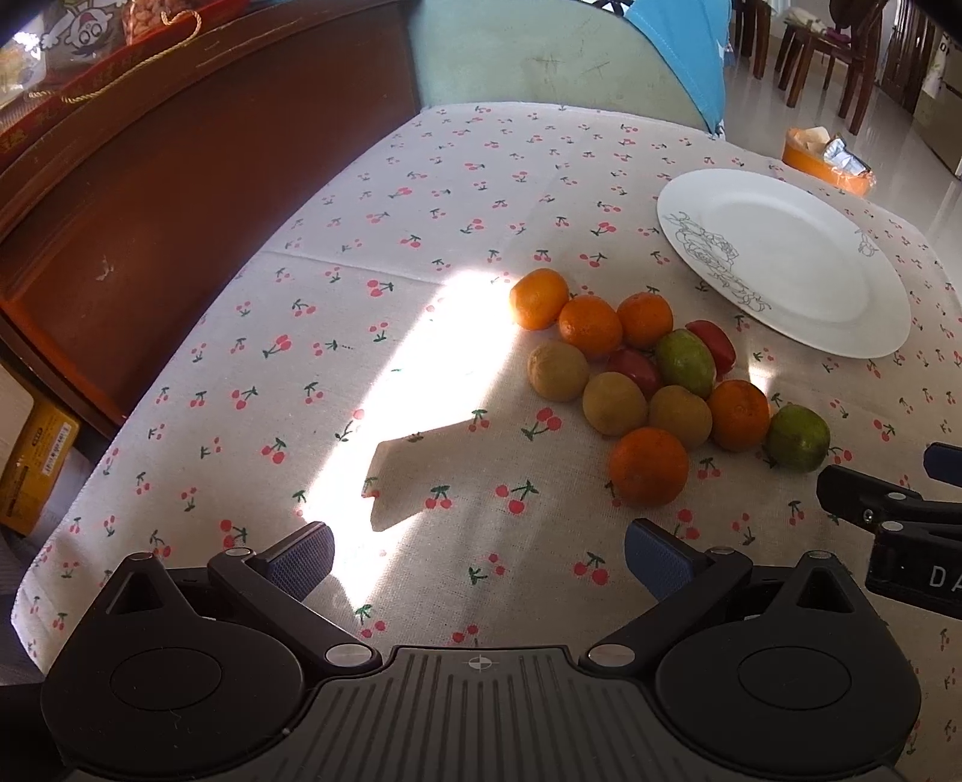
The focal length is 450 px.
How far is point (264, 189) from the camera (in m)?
0.279
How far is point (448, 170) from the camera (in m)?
0.324
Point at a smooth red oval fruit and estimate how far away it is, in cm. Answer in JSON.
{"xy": [716, 340], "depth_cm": 19.8}
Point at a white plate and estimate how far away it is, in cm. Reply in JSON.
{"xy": [776, 251], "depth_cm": 25.1}
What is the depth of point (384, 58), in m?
0.333
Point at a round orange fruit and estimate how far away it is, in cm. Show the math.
Location: (589, 324)
Edge pixels: (564, 306), (618, 345)
Span in pixels = √((618 - 564)² + (345 - 306)²) = 67 px
Actual span ≈ 3.1 cm
Distance = focal length · actual span / span in pixels = 450 · 3.1 / 67 = 20.8 cm
